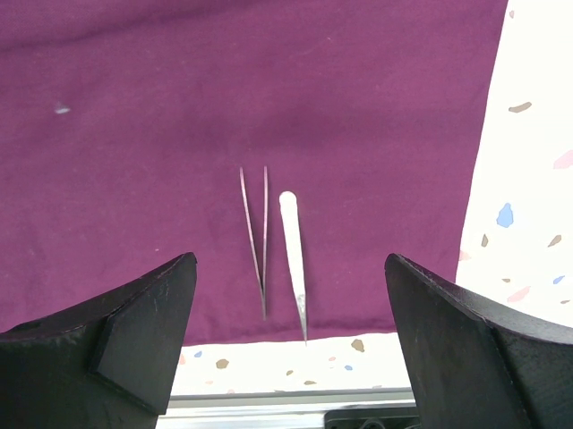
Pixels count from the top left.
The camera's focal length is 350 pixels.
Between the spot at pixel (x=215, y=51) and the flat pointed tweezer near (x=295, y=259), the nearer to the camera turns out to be the spot at pixel (x=215, y=51).
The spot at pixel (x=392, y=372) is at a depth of 336 millimetres.
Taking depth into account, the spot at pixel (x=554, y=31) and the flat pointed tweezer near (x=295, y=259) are 207 millimetres apart.
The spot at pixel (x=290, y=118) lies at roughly 214 millimetres from the camera.
